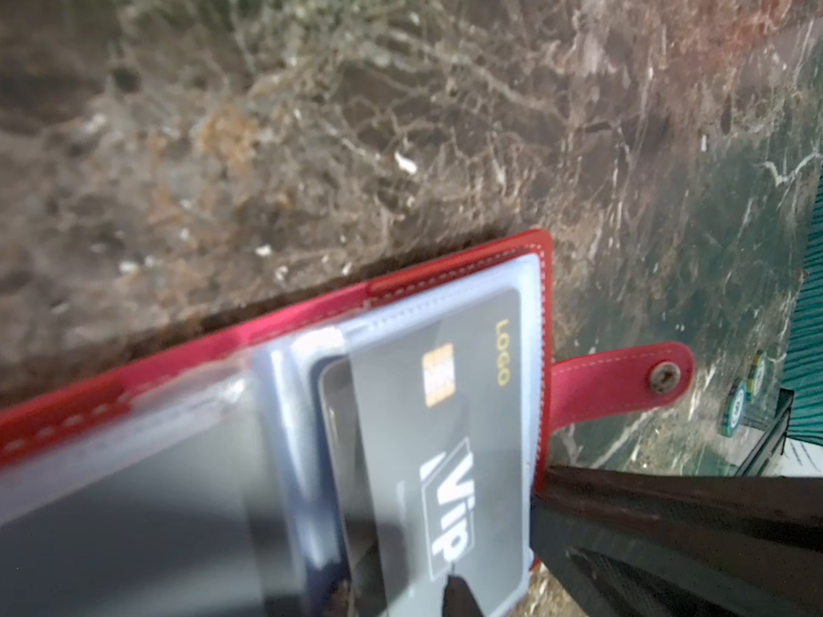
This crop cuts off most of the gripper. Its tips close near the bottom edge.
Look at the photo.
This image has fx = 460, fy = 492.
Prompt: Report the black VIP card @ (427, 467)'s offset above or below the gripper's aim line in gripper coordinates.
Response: The gripper's vertical error to the black VIP card @ (427, 467), expressed in its own frame, is 2.2 centimetres up.

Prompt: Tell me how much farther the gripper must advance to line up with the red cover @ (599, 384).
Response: For the fingertips to be even with the red cover @ (599, 384), the arm must advance 6.1 centimetres.

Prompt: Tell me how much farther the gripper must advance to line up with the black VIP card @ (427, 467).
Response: For the fingertips to be even with the black VIP card @ (427, 467), the arm must advance 1.4 centimetres.

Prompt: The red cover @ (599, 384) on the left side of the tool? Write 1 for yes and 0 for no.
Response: 0

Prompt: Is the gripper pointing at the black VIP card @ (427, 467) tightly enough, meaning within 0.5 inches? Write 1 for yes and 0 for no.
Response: 0

